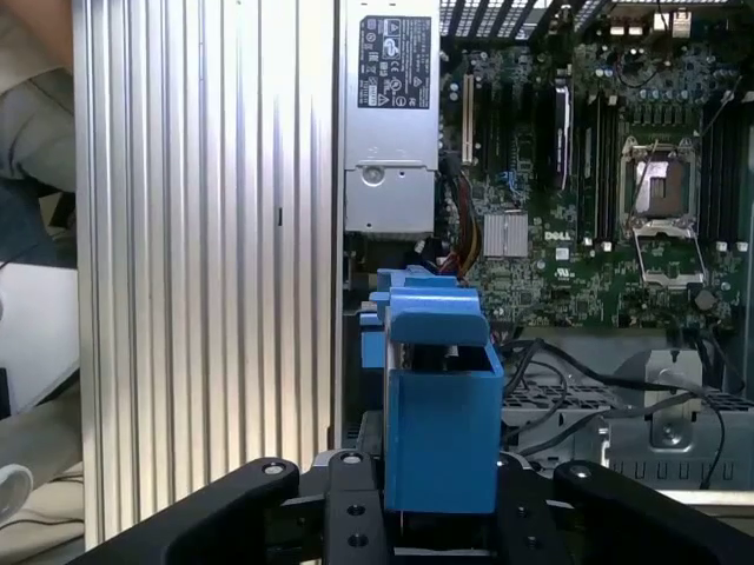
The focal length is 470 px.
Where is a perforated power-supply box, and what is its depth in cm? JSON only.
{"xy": [391, 120], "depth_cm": 32.5}
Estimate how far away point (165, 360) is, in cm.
49.7
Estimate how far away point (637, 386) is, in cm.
40.2
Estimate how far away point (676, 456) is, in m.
0.400
